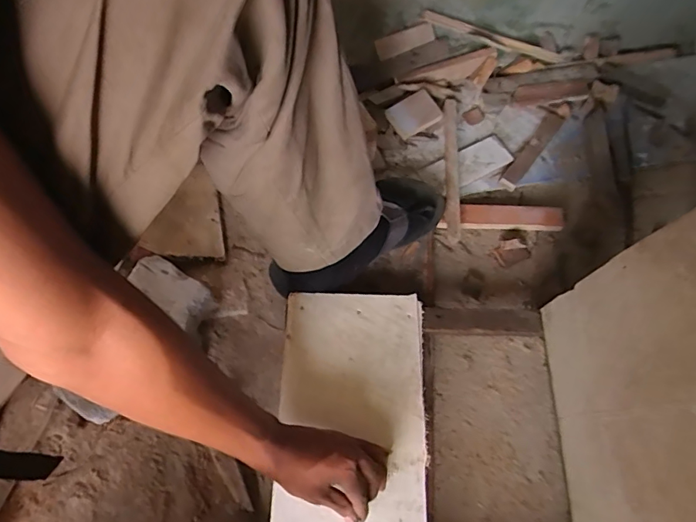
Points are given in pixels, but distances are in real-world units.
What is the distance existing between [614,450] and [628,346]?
0.107 metres

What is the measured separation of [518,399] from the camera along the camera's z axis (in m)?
0.634

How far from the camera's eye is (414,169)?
77.2 centimetres

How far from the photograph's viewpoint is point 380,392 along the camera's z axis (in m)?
0.566

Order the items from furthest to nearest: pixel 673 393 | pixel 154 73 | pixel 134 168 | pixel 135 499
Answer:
pixel 135 499 > pixel 673 393 > pixel 134 168 > pixel 154 73

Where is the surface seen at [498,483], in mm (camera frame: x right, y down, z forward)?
(189, 279, 588)

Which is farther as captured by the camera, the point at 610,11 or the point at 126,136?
the point at 610,11

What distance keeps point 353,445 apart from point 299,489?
0.225 ft

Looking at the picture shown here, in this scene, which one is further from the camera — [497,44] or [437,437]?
[497,44]

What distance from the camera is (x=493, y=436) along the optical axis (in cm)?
61.0

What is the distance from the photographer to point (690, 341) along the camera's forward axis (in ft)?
1.240

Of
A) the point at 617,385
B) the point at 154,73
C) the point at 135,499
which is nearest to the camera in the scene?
the point at 154,73

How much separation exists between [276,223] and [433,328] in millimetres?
280

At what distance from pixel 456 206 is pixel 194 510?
541 millimetres

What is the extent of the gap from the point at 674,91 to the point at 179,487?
1.071 metres

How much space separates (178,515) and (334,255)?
1.191 feet

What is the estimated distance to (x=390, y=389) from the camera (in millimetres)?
568

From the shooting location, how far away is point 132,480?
574 millimetres

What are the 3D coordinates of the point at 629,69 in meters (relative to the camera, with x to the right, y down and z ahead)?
(0.541, -0.367, 0.900)

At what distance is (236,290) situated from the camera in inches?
26.78

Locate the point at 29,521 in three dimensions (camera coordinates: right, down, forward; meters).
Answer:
(-0.374, 0.306, 0.552)

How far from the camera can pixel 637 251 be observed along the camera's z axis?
1.430ft

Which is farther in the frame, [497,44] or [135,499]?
[497,44]
